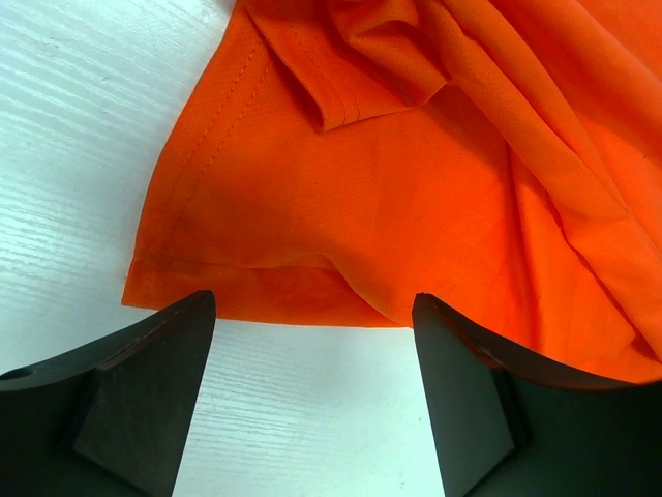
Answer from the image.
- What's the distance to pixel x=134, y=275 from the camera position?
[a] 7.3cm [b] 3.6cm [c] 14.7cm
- [c]
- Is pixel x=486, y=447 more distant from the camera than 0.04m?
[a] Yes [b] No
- [a]
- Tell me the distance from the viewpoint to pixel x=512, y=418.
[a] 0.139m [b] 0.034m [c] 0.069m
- [c]
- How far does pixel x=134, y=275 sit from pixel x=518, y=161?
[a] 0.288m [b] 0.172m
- [b]
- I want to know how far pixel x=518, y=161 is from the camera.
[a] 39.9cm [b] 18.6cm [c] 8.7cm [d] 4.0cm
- [b]
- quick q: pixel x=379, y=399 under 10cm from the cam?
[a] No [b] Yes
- [a]
